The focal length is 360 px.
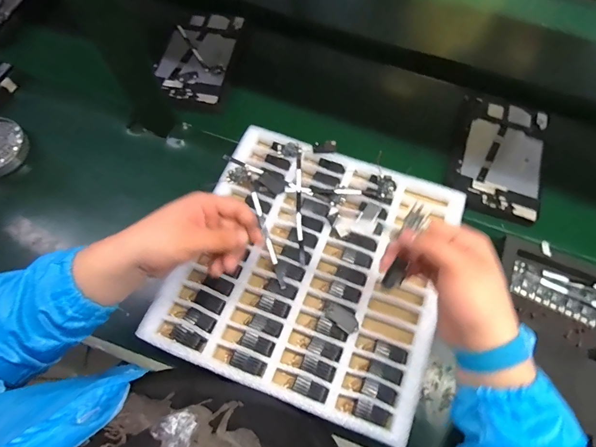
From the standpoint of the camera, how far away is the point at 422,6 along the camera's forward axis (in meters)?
1.224

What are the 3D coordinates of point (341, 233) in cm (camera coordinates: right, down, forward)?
(6.1, 1.3, 49.9)

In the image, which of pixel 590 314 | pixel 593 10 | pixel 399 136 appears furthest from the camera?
pixel 593 10

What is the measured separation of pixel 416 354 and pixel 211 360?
24.7 centimetres

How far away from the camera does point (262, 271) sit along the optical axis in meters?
0.491

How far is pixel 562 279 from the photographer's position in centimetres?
55.4

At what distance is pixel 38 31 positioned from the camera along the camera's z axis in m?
0.755

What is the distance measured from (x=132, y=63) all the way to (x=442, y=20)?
1057 mm

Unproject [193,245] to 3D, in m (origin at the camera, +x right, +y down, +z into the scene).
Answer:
(-0.103, 0.022, 0.364)

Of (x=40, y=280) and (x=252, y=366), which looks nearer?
(x=40, y=280)

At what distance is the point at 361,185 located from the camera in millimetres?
537

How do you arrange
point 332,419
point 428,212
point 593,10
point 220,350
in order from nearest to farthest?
point 428,212 → point 332,419 → point 220,350 → point 593,10

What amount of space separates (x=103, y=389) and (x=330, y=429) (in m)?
0.305

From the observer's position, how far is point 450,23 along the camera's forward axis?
1.284 m

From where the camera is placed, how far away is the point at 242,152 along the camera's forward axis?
0.561 meters

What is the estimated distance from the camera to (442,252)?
305 mm

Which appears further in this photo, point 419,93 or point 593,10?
point 593,10

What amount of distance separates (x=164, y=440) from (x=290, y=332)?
19.5cm

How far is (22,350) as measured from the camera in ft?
1.198

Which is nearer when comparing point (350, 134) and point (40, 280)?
point (40, 280)

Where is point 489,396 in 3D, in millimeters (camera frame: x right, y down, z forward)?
(156, 140, 293)

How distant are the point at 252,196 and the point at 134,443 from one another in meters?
0.323

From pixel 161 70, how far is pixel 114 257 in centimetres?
50.3
